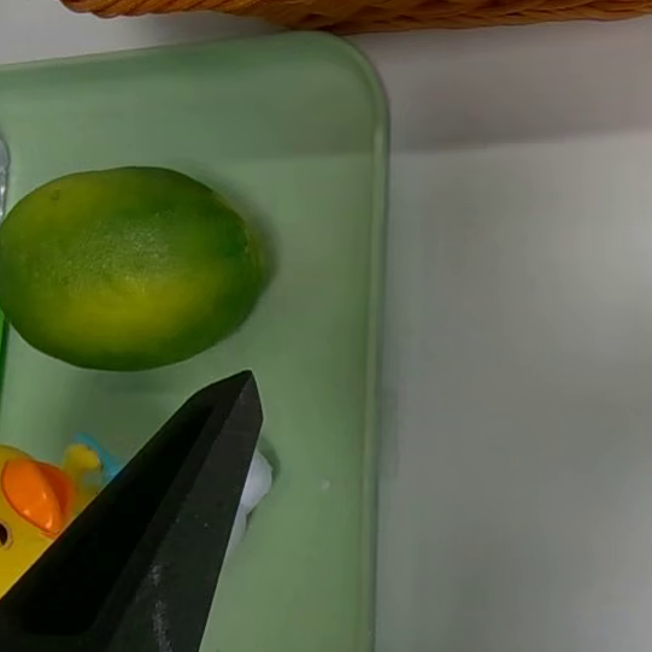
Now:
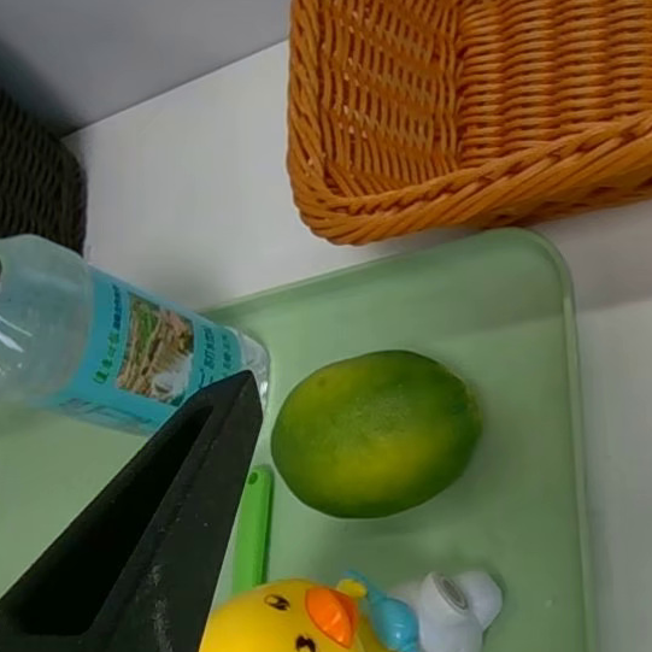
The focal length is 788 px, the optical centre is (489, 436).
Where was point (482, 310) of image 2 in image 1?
[280, 132]
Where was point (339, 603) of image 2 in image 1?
[47, 480]
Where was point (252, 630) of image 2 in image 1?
out of view
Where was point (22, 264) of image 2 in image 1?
out of view
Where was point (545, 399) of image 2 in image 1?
[344, 251]
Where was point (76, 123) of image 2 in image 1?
out of view
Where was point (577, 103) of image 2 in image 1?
out of view
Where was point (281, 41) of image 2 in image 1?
out of view
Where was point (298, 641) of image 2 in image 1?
out of view
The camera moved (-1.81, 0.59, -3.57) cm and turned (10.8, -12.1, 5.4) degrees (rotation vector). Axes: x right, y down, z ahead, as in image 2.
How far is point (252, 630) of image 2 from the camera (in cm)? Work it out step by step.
Match in image 1: out of view, so can't triangulate
Estimated depth ≈ 22.5 cm
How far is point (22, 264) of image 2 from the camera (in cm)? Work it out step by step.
Match in image 1: out of view, so can't triangulate
Estimated depth ≈ 27.8 cm
